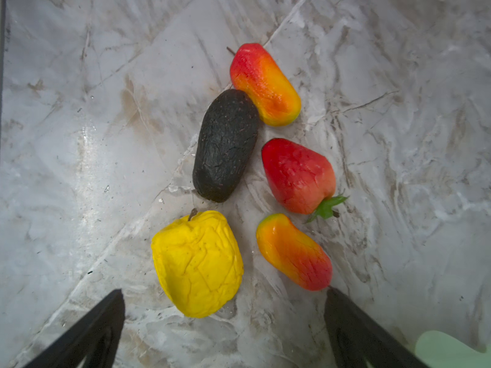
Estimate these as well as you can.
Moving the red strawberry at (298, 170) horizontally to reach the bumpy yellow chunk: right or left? left
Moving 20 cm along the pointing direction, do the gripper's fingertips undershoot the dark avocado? No.
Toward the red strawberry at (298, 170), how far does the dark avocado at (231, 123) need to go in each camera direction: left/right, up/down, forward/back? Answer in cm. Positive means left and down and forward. (-5.8, 3.4, 1.5)
